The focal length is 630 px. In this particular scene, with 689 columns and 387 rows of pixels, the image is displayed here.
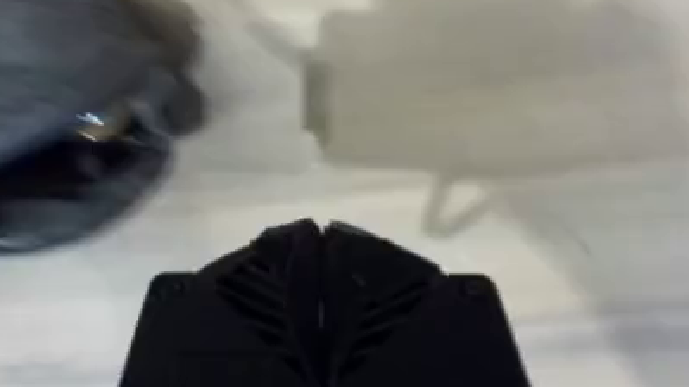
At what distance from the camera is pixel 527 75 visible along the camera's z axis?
0.257 m

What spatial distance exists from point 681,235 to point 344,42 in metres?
0.174

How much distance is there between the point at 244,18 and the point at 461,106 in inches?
3.80

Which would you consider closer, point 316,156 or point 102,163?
point 102,163

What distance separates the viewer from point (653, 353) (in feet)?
1.074

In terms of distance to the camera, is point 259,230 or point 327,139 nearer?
point 327,139

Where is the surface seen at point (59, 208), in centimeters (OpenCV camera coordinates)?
(-10.7, 0.5, 23.2)

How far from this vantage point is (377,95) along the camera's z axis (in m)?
0.267

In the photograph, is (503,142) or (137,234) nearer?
(503,142)

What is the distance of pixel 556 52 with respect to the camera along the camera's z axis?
0.251 m

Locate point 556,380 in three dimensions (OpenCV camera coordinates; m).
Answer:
(0.113, 0.101, 0.344)

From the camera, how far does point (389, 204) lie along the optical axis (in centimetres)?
29.4

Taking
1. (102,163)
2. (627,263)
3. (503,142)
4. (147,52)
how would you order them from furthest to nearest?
(627,263) > (503,142) > (102,163) > (147,52)

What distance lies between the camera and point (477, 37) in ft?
0.822

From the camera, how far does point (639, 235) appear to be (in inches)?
11.48

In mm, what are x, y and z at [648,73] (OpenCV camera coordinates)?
(119, -47, 253)

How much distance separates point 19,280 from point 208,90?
16.6 cm

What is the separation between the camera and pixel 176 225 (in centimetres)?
31.1

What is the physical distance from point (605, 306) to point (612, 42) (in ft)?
0.439

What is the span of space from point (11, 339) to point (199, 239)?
149 millimetres

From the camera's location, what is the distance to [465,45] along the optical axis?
25.3cm

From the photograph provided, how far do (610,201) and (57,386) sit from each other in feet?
1.092

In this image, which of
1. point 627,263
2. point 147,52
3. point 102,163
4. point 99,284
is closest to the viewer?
point 147,52
